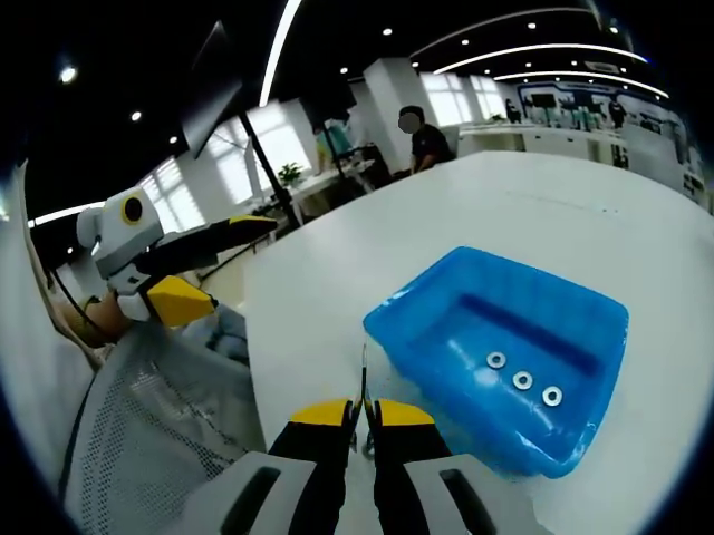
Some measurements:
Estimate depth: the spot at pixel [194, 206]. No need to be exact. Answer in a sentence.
The spot at pixel [194, 206] is at a depth of 3.0 metres.
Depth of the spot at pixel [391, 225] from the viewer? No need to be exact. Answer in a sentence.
Seen from the camera, the spot at pixel [391, 225] lies at a depth of 0.5 metres.
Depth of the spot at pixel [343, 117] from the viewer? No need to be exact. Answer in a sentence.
From where the picture was taken, the spot at pixel [343, 117] is about 1.5 metres away.
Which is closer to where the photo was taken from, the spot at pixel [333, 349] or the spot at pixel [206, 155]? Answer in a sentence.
Between the spot at pixel [333, 349] and the spot at pixel [206, 155], the one more in the foreground is the spot at pixel [333, 349].
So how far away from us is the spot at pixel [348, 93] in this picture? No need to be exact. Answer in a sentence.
The camera sees the spot at pixel [348, 93] at a depth of 1.2 metres.
